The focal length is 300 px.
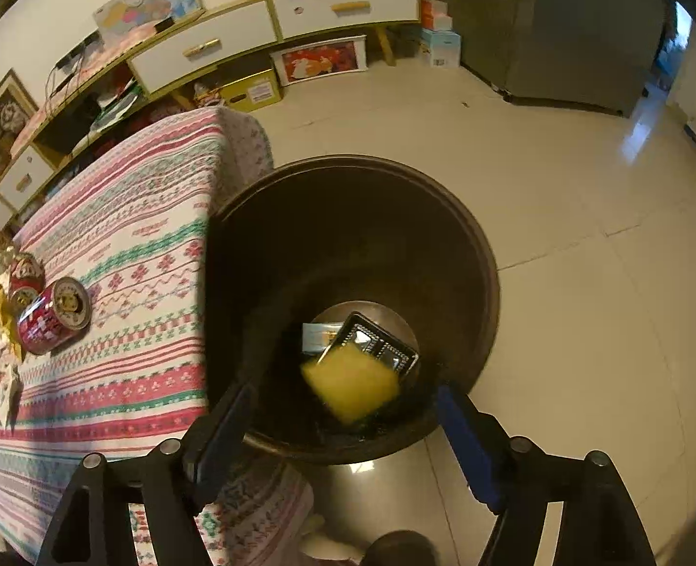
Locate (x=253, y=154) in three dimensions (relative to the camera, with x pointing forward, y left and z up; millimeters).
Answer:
(437, 151, 210)

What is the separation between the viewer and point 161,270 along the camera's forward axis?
0.688 feet

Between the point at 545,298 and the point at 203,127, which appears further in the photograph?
the point at 545,298

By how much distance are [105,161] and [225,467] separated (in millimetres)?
480

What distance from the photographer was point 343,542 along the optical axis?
334mm

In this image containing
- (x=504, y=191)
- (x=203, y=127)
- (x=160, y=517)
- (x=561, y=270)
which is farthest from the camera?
(x=504, y=191)

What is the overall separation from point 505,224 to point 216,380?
1.944 feet

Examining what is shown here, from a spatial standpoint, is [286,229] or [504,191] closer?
[286,229]

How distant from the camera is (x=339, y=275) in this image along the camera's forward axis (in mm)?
405

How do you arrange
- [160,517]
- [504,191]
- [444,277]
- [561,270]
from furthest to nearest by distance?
[504,191]
[561,270]
[444,277]
[160,517]

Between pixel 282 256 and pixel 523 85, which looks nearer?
pixel 282 256

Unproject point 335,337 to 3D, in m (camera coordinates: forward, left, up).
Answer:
(0.419, 0.018, -0.078)

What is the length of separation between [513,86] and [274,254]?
0.96 m

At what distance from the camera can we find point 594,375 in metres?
0.39

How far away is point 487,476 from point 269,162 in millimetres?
543

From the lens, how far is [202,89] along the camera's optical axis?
0.79 m

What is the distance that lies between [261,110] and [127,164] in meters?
0.71

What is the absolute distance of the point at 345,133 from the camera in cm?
73.9

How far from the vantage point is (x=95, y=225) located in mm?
252

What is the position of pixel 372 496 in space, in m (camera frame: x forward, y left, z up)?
(0.368, -0.038, -0.320)

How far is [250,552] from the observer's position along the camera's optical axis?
0.13 meters

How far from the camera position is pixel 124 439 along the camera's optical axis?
0.482 feet

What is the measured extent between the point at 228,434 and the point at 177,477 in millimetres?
25
